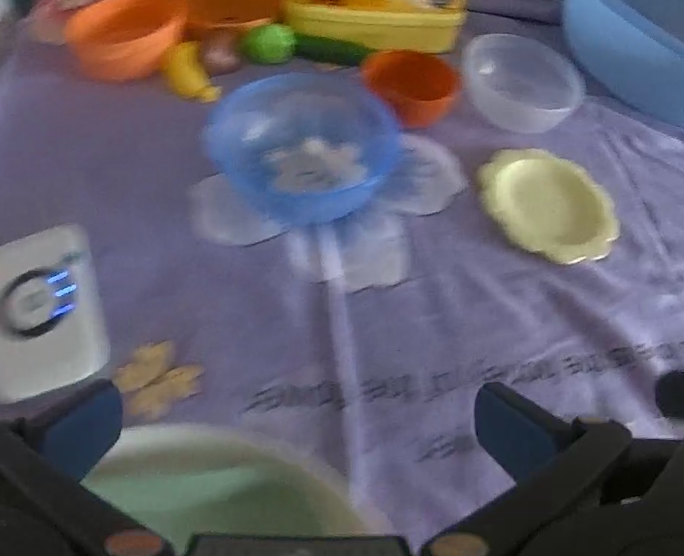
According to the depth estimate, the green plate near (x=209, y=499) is 20.7 cm from the camera.
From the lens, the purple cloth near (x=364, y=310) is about 28.4 cm away.
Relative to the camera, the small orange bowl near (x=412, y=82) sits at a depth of 38.0 cm.
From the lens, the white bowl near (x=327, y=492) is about 20.6 cm away.
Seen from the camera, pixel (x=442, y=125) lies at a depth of 38.2 cm.
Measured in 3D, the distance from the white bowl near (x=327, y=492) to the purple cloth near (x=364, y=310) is 10.4 cm.
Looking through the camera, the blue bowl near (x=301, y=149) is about 35.1 cm away.
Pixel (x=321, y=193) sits 27.4 cm from the camera.
